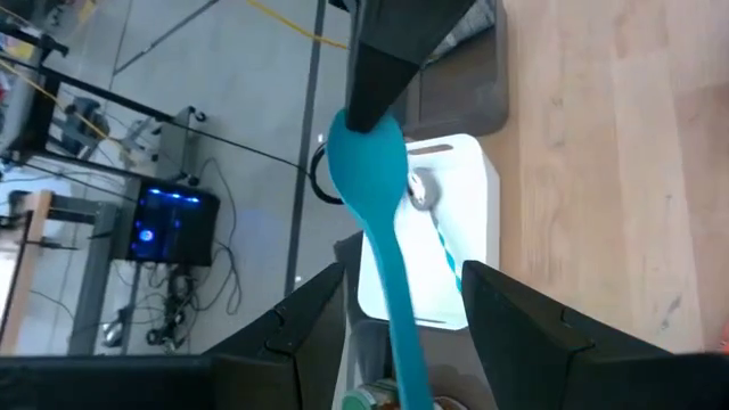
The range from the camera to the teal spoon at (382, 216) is 0.14 m.
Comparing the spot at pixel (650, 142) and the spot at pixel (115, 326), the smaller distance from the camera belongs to the spot at pixel (650, 142).
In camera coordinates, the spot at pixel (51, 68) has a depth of 2.09 m.
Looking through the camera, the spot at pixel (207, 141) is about 2.66 m away.
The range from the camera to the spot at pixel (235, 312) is 2.05 m.
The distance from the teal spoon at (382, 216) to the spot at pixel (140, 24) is 5.10 m.
